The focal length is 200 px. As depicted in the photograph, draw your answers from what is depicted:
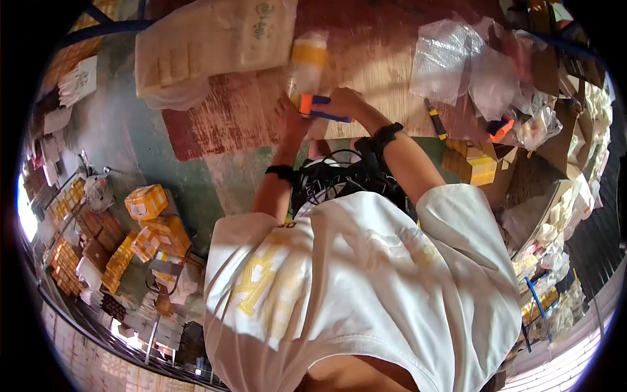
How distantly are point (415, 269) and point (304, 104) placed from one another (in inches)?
18.66

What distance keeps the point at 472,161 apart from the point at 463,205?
1114mm

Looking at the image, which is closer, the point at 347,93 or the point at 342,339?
the point at 342,339

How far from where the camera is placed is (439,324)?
0.511 ft

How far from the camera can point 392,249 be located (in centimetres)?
25.9

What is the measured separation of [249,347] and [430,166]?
0.409 m

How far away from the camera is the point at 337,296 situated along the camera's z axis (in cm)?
20.1

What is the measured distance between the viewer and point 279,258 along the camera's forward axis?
289mm

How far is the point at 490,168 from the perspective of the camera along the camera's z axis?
97.9 centimetres

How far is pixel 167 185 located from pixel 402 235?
2.024 metres

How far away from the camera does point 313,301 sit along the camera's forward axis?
0.212 metres

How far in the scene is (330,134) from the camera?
0.653m

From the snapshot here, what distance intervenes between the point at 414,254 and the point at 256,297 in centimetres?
21.5

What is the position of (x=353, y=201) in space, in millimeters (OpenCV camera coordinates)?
(45, 0, 352)

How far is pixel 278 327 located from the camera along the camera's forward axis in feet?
0.619

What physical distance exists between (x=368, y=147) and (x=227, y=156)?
4.318 ft

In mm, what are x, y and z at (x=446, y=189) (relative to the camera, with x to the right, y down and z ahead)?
(215, -22, 317)

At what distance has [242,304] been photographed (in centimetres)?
21.3

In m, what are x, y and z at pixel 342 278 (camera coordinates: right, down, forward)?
(0.017, 0.090, 0.224)
